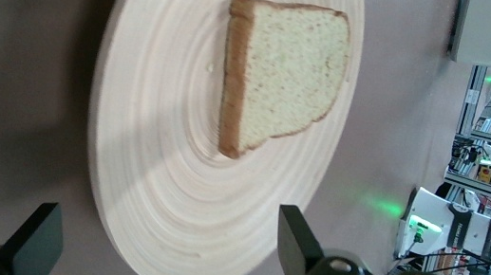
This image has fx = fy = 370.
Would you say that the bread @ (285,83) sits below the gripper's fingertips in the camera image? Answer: No.
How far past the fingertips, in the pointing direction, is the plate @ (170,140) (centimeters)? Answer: Roughly 7.8 cm.
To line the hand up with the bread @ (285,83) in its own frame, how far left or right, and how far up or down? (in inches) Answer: It's 3.3 in to the right and 2.1 in up in the gripper's frame.
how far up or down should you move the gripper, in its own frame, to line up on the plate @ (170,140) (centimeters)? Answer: In the gripper frame, the vertical correction needed to align with the plate @ (170,140) is 2.1 cm up.
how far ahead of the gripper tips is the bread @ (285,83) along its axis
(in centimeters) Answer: The bread @ (285,83) is 13.7 cm ahead.
